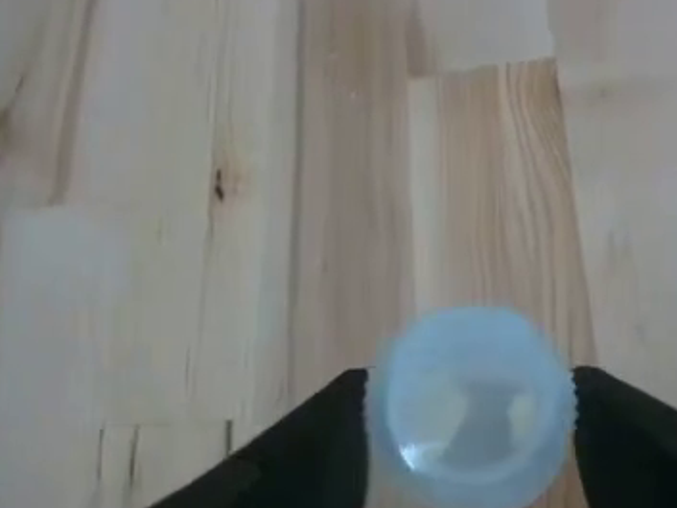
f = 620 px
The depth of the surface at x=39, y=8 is 24.9 cm.
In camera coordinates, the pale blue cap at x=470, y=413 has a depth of 8.6 cm.
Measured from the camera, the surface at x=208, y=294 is 18.0 cm away.
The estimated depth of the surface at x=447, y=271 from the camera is 16.2 cm.
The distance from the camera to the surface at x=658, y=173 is 15.5 cm.
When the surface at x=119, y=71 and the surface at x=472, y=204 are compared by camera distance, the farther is the surface at x=119, y=71.
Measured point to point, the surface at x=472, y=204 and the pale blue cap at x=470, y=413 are 9.0 cm apart.
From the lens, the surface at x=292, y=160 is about 19.0 cm away.
